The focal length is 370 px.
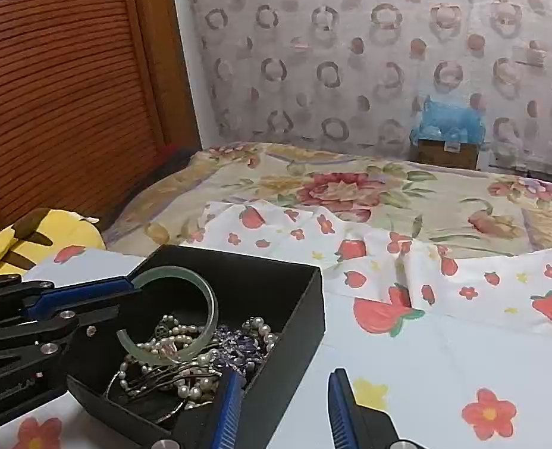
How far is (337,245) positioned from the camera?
0.81 metres

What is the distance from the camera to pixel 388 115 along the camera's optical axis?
1888 mm

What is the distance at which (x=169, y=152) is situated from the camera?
1.38 metres

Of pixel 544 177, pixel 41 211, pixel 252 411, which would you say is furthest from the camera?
pixel 544 177

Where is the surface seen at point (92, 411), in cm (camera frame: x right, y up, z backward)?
(-12.0, -11.4, -19.1)

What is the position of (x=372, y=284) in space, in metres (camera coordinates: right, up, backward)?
(0.151, -0.092, -0.555)

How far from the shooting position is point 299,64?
1.93 meters

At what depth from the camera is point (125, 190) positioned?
3.860 ft

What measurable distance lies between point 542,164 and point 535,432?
1940 millimetres

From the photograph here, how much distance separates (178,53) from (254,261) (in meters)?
2.15

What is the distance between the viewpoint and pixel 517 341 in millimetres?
207

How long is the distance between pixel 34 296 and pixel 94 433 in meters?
0.11

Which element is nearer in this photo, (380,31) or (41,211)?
(41,211)

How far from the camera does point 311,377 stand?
21.4 centimetres

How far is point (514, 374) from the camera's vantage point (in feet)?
0.61

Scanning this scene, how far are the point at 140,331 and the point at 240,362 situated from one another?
0.10m

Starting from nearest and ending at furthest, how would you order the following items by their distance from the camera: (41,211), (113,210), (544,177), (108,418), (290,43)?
1. (108,418)
2. (41,211)
3. (113,210)
4. (544,177)
5. (290,43)

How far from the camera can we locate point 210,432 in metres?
0.08

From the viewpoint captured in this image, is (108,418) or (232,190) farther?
(232,190)

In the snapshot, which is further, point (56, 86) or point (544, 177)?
point (544, 177)

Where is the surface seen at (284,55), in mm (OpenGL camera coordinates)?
(40, 968, -1936)

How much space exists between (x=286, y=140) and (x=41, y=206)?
5.140ft

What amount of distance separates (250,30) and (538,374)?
2.15 m
